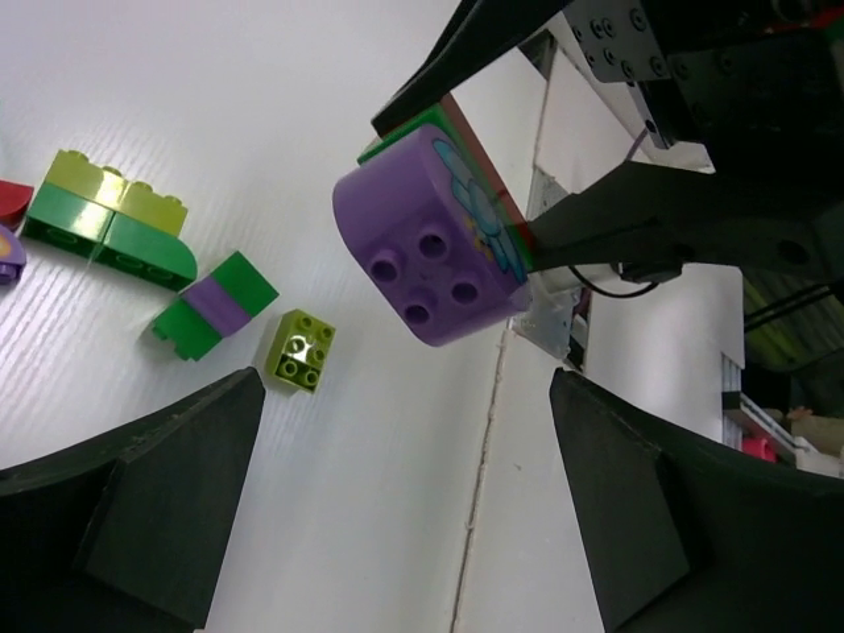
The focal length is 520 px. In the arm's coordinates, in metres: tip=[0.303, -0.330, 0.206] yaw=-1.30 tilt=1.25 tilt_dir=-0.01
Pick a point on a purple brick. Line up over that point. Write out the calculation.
Purple brick: pixel (420, 227)
Where the gripper would land: (196, 425)
Gap right in the image ~ -0.010 m, ignoring height (the point only appears right of the landing spot because of the viewpoint)
Gap up in the image ~ 0.037 m
Image right, in the arm's axes = (cos(yaw), sin(yaw)) = (cos(-1.30), sin(-1.30)) = (0.267, -0.964)
Image up, in the arm's axes = (-sin(yaw), cos(yaw)) = (0.964, 0.267)
Move = gap right * image right + gap up * image up = -0.010 * (0.267, -0.964) + 0.037 * (0.964, 0.267) = (0.033, 0.020) m
New position = tip + move = (0.303, -0.330) + (0.033, 0.020) = (0.336, -0.310) m
Length of the move = sqrt(0.033**2 + 0.020**2) = 0.039 m
Lined up before the move (within 0.02 m)? 0.039 >= 0.02, so no
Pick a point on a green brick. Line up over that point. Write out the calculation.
Green brick: pixel (239, 277)
Where the gripper would land: (196, 425)
Gap right in the image ~ -0.004 m
Gap up in the image ~ 0.072 m
Image right, in the arm's axes = (cos(yaw), sin(yaw)) = (cos(-1.30), sin(-1.30)) = (0.267, -0.964)
Image up, in the arm's axes = (-sin(yaw), cos(yaw)) = (0.964, 0.267)
Move = gap right * image right + gap up * image up = -0.004 * (0.267, -0.964) + 0.072 * (0.964, 0.267) = (0.068, 0.023) m
New position = tip + move = (0.303, -0.330) + (0.068, 0.023) = (0.371, -0.307) m
Length of the move = sqrt(0.068**2 + 0.023**2) = 0.072 m
Lined up before the move (within 0.02 m)? 0.072 >= 0.02, so no
